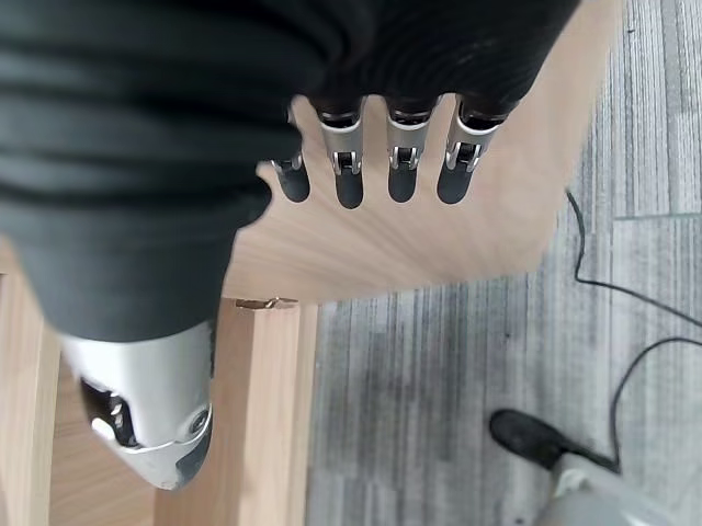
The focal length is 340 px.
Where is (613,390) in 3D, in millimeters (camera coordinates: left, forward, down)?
(-412, 505, 162)

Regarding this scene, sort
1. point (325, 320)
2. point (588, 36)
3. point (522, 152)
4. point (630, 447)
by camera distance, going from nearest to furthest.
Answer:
point (588, 36), point (522, 152), point (630, 447), point (325, 320)

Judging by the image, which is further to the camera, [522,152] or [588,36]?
[522,152]

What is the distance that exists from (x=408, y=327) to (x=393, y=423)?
0.181 meters

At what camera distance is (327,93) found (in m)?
0.078

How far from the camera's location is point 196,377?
7.3 cm

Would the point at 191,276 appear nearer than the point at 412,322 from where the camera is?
Yes

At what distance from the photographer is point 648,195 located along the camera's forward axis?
1.668 ft

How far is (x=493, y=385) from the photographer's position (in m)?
0.577

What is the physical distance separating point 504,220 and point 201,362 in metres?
0.288

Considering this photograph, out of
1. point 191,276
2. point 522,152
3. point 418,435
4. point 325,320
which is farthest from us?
point 325,320

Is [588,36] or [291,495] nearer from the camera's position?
[588,36]

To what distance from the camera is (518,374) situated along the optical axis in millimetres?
562

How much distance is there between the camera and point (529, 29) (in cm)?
6.1

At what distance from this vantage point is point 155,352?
6.1cm

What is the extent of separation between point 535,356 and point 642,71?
47.0cm

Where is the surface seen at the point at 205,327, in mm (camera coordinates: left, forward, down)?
(25, 69, 9)

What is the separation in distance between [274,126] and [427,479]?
688 mm

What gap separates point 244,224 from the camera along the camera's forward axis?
6.4 cm

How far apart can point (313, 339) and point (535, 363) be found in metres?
0.399

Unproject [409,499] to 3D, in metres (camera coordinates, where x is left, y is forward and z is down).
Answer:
(-0.138, 0.621, 0.391)

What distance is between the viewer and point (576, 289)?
53.8 cm

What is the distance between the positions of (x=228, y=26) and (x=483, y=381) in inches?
24.99
